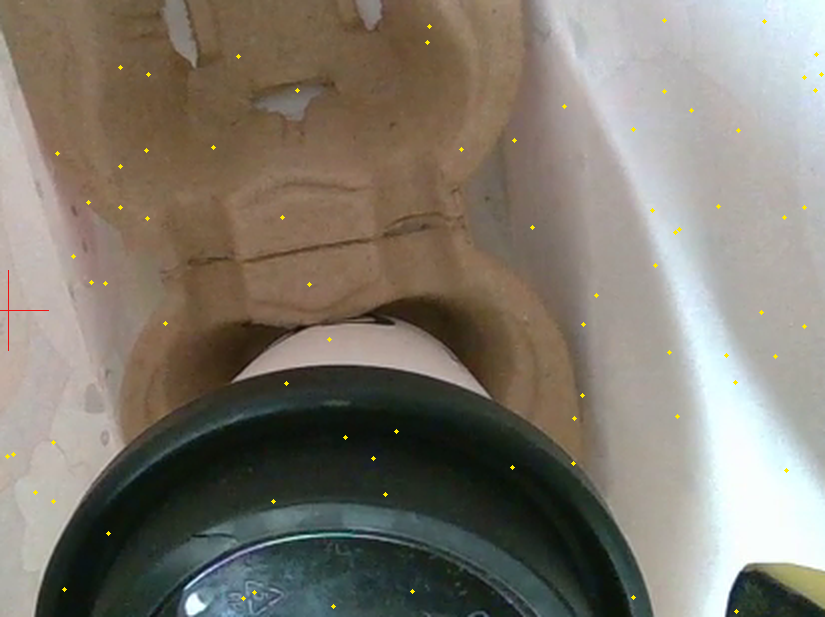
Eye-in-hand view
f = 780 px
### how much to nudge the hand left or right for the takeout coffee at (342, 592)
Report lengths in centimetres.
left by 0.1 cm

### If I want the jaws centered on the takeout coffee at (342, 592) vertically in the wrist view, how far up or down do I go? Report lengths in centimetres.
up by 0.5 cm

